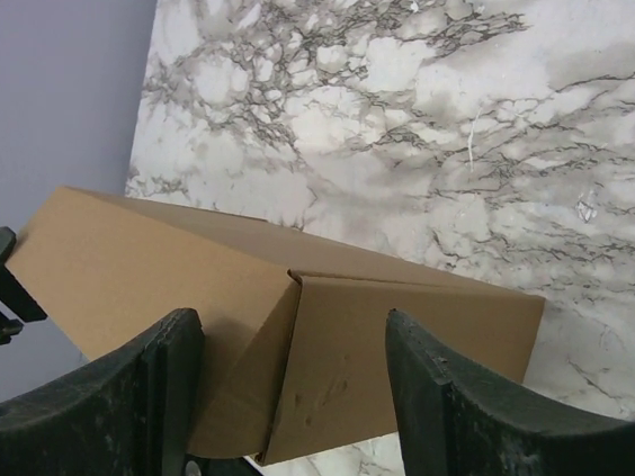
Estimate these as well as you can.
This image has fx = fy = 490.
Laterally, the cardboard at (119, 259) lies away from the gripper tips by 0.076 m left.
Moving straight along its axis, the tool tip reaches the level of the cardboard after 0.052 m.
